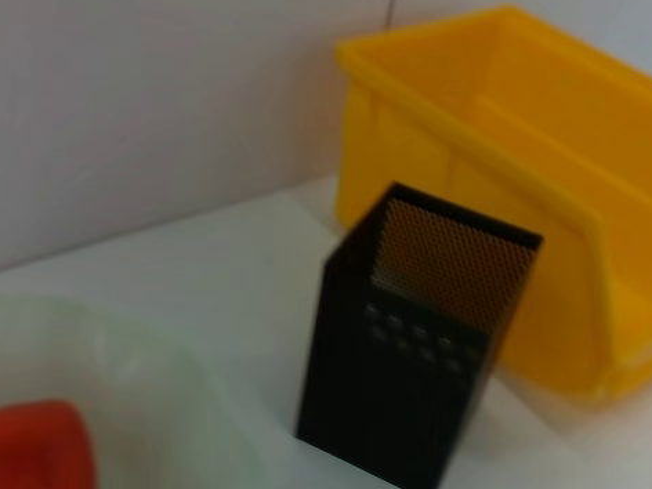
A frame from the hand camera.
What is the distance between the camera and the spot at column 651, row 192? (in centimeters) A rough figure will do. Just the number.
48
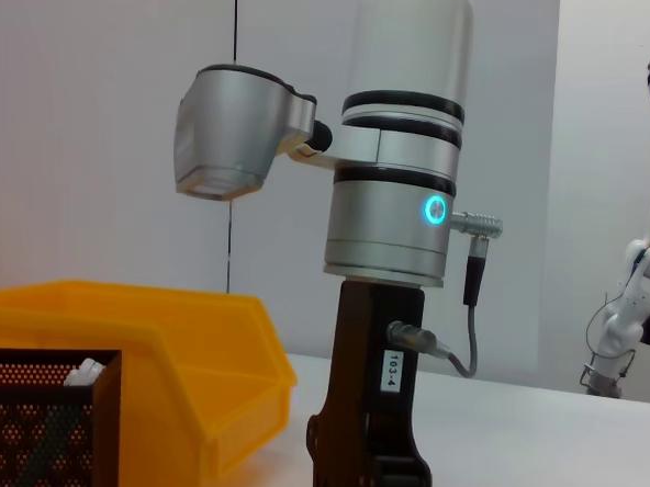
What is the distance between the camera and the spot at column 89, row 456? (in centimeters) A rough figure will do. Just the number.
31
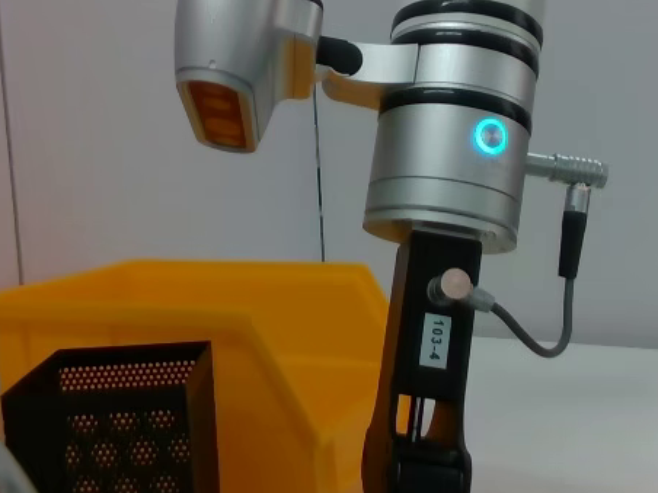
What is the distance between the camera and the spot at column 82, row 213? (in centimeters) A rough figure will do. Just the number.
62
